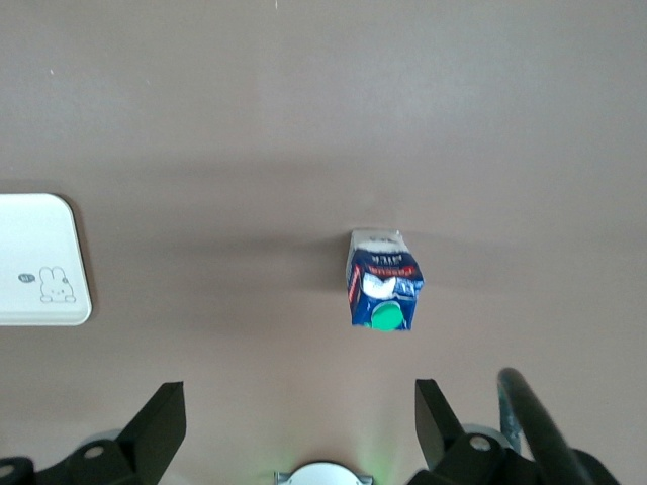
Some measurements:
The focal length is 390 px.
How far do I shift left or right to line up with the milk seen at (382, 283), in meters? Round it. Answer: Close to 0.07 meters right.
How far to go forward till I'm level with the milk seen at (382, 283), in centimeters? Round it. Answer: It's 24 centimeters.
